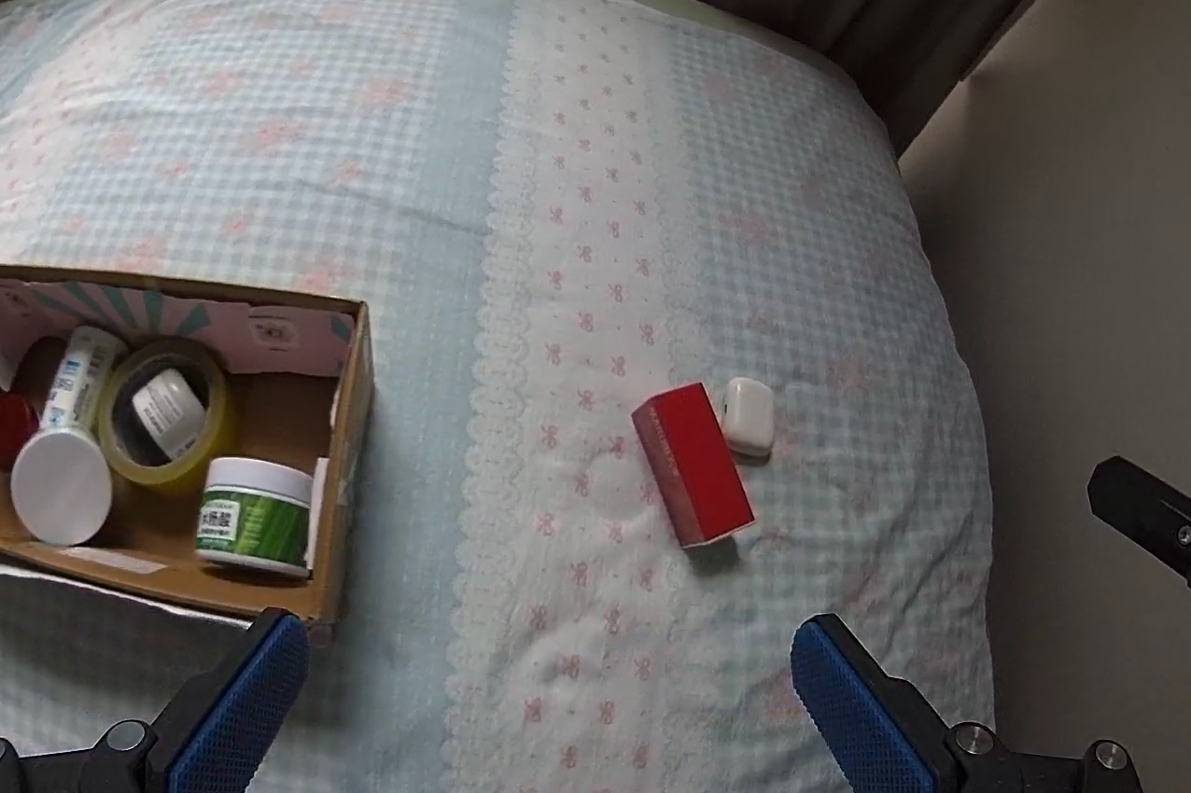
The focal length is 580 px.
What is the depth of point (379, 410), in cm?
37.6
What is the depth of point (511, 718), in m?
0.333
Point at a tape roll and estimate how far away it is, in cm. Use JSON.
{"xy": [130, 452], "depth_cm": 29.1}
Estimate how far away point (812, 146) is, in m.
0.545
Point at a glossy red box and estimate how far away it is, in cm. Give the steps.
Location: (679, 431)
Edge pixels: (664, 393), (720, 537)
Span in the image = √((720 − 664)² + (537 − 393)²) = 155 px
Real span ≈ 10.3 cm
Depth = focal length × real span / span in the image = 580 × 10.3 / 155 = 38.5 cm
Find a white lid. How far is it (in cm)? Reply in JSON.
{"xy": [63, 477], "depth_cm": 24.6}
